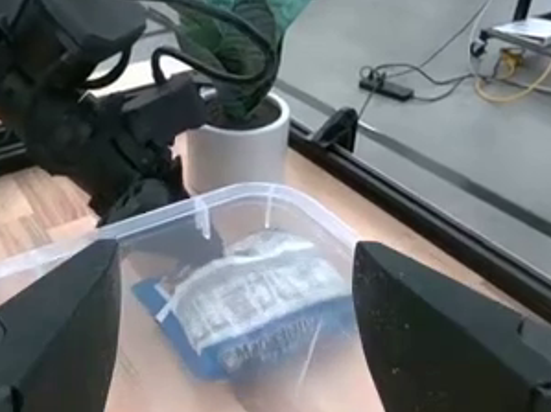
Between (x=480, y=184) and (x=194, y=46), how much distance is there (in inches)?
69.87

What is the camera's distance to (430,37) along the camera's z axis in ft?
10.480

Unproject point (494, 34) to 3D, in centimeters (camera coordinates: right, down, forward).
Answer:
(103.6, -83.0, 292.5)

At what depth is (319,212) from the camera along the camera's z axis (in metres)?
0.304

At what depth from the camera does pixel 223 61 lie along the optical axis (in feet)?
1.595

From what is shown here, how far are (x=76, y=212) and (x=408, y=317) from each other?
1.575ft

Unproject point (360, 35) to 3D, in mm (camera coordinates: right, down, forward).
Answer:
(444, -913, 3170)

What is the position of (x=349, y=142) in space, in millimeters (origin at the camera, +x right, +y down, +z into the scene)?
(79, -71, 665)

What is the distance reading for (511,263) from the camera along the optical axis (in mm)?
483

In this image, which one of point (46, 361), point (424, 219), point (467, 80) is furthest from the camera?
point (467, 80)

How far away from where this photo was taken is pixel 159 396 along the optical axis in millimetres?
375

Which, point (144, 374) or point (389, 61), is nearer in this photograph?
point (144, 374)

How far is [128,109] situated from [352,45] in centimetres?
284.2

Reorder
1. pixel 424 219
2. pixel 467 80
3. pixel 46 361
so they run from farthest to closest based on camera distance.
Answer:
pixel 467 80, pixel 424 219, pixel 46 361

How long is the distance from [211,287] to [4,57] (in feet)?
0.626

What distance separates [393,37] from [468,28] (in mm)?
468

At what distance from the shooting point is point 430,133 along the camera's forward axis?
2369 millimetres

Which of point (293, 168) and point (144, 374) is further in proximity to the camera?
point (293, 168)

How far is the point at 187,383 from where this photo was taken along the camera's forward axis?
385 millimetres

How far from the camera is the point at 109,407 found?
1.199 feet

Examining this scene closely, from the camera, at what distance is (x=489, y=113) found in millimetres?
2523

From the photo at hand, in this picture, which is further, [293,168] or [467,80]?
[467,80]

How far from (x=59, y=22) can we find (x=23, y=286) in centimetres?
14.8
